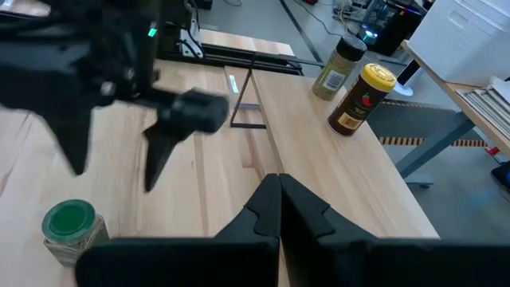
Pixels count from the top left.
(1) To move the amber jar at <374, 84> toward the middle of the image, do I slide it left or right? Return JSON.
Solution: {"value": "left"}
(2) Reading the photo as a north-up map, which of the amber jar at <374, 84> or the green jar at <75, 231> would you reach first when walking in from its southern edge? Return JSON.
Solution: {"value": "the green jar"}
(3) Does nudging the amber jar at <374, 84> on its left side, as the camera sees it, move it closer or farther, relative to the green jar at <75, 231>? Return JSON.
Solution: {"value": "farther"}
